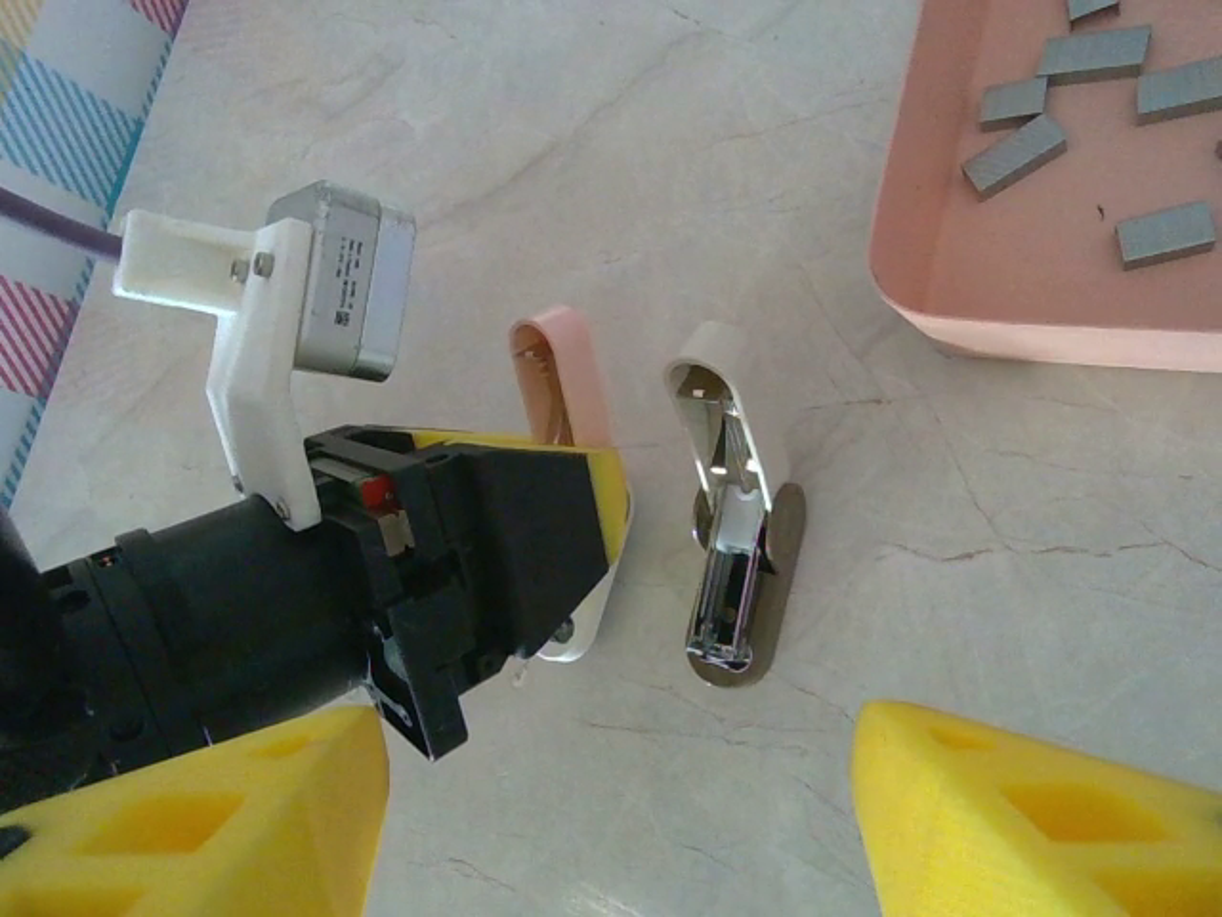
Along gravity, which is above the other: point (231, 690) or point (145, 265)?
Point (145, 265).
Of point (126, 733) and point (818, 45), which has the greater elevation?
Point (126, 733).
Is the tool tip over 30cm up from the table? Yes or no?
No.
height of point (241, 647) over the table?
13.1cm.
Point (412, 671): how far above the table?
10.7cm.
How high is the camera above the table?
23.1cm.
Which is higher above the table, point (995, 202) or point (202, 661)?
Point (202, 661).
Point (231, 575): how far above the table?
13.4cm.
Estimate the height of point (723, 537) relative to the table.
2.0cm.
